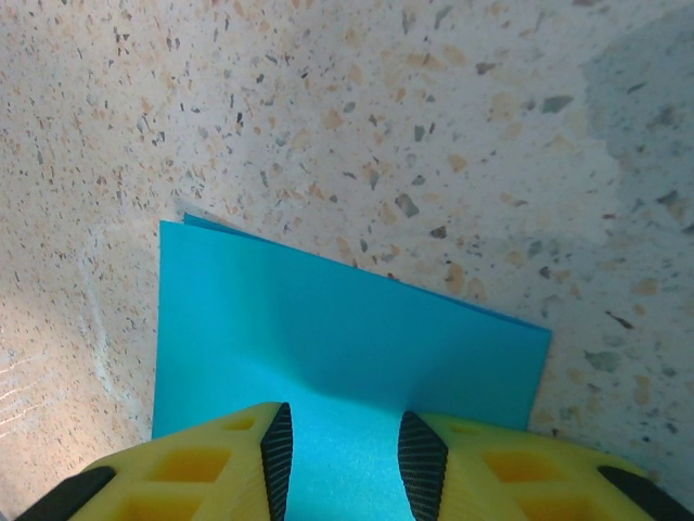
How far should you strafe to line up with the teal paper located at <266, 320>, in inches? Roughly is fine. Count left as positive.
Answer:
+1
